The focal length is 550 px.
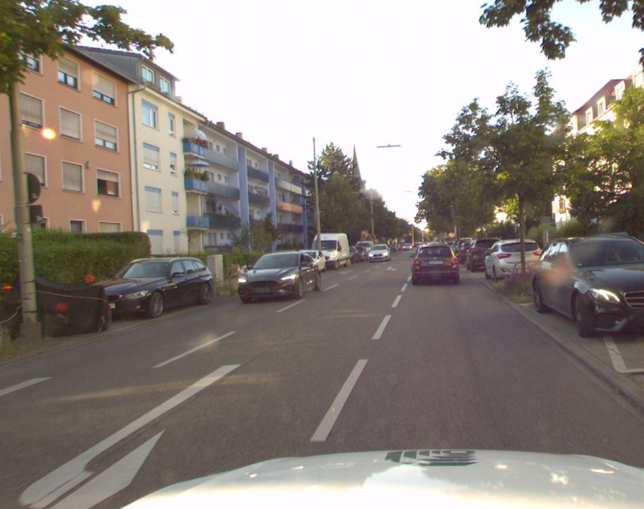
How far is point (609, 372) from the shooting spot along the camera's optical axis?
5.61m

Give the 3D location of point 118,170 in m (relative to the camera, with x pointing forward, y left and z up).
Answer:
(36.04, 11.94, 5.05)

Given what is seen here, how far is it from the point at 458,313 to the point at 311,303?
483 cm

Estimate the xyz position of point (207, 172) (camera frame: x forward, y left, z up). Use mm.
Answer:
(52245, 9837, 7405)

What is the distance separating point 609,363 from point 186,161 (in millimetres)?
44563

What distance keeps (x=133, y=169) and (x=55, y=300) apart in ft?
89.0

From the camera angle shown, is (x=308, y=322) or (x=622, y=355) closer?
(x=622, y=355)

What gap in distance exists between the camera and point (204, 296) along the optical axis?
1695 cm

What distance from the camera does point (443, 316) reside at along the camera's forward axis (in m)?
10.9

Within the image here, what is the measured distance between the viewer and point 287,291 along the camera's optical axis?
55.1 feet

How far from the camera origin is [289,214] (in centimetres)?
7646

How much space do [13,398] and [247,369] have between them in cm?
256

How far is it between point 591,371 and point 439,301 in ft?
25.6

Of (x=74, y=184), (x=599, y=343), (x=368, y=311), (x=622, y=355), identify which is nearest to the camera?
(x=622, y=355)

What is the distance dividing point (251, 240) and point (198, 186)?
806 cm

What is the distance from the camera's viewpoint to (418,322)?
1027cm

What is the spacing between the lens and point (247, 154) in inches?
2455

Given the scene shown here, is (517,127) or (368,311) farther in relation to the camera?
(517,127)

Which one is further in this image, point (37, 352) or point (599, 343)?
point (37, 352)

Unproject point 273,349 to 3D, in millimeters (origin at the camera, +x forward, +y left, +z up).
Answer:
(8454, 656, -1383)

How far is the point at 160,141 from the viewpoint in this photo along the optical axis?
4124 cm

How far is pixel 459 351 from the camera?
24.3 ft

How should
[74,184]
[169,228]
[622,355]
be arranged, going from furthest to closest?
[169,228]
[74,184]
[622,355]
